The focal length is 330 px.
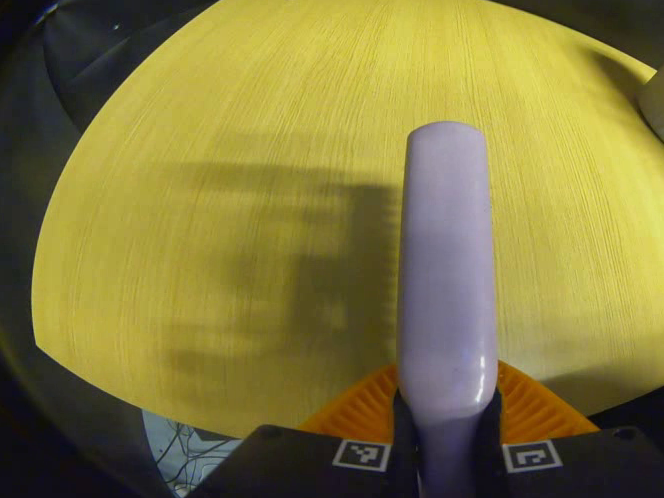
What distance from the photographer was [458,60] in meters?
0.30

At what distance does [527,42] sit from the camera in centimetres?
32.3

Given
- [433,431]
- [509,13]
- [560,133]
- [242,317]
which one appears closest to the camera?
[433,431]

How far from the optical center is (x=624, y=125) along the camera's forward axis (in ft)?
0.86

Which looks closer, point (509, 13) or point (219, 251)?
point (219, 251)

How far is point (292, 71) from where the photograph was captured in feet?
0.95

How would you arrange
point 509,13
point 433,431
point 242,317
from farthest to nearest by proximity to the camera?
point 509,13, point 242,317, point 433,431

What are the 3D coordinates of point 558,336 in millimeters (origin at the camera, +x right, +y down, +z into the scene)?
(162, 82, 189)

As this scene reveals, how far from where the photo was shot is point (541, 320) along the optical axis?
195 millimetres

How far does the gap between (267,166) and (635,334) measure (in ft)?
1.18

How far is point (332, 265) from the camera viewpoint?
0.713 ft

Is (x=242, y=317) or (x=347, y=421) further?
(x=242, y=317)

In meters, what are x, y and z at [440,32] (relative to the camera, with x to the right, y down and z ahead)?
(0.118, -0.331, 0.321)

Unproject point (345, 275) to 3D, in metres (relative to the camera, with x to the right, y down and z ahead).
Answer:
(0.008, 0.020, 0.214)

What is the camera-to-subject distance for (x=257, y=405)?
187 millimetres

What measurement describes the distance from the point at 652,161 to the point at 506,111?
23.4 cm

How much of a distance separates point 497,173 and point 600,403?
9.84 inches

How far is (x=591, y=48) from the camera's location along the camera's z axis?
13.20 inches

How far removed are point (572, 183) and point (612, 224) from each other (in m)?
0.06

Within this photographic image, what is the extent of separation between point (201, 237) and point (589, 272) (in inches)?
12.34

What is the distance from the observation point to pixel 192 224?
232 millimetres

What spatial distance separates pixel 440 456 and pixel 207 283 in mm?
185

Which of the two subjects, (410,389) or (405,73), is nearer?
(410,389)
